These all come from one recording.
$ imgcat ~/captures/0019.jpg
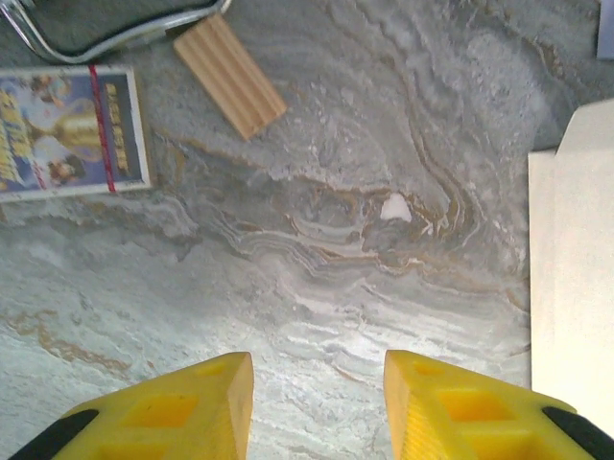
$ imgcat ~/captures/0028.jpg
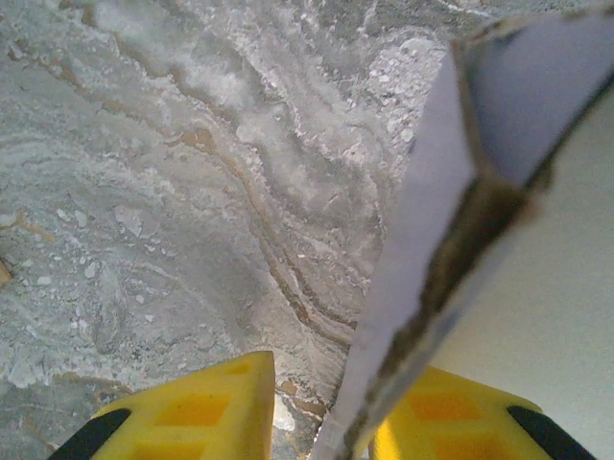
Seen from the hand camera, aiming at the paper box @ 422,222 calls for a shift up.
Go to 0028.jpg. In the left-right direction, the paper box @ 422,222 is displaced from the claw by 0.033 metres right.
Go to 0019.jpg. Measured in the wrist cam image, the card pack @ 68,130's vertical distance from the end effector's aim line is 0.038 metres up.
